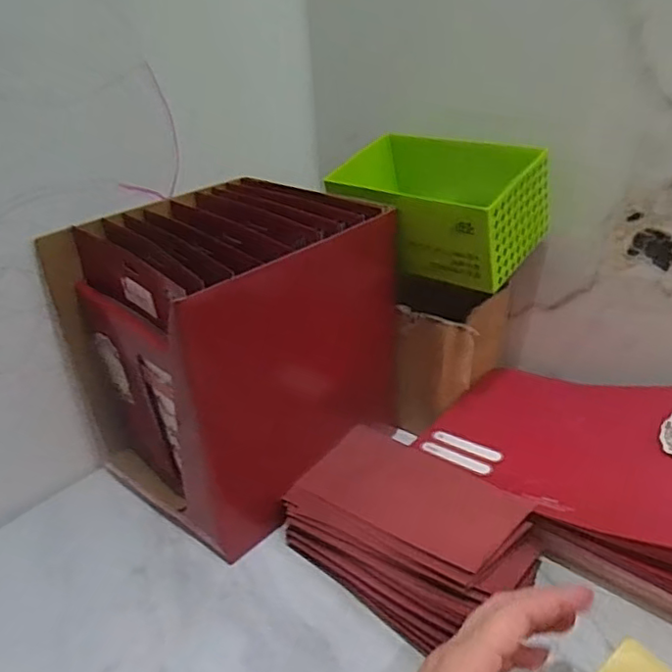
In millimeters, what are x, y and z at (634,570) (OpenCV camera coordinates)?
(208, 164, 434)

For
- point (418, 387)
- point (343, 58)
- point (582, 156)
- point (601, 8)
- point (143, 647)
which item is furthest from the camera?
point (343, 58)

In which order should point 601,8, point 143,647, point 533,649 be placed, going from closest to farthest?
point 533,649, point 143,647, point 601,8

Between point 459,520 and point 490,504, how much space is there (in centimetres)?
2.8

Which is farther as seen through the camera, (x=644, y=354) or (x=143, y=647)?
(x=644, y=354)

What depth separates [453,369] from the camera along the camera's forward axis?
0.578 meters

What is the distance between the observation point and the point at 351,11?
0.649m

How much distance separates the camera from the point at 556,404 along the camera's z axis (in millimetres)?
572

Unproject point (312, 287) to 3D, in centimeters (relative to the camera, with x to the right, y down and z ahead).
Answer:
(-2.3, -4.7, 59.6)

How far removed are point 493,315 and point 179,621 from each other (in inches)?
15.24

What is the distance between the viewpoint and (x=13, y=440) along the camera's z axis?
1.845 feet

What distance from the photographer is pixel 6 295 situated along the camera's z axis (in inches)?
19.49

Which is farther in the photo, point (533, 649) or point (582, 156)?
point (582, 156)

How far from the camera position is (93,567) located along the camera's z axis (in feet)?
1.670

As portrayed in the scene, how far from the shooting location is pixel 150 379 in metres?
0.495

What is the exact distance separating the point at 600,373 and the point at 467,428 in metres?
0.153

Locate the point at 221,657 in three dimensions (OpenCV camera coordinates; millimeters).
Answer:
(-80, 225, 435)

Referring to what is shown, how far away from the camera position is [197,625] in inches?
18.01

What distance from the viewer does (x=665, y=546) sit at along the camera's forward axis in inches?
16.22

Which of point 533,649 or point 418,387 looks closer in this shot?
point 533,649

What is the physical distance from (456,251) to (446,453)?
6.91 inches

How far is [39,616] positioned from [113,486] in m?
0.139

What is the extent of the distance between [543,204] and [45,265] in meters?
0.431
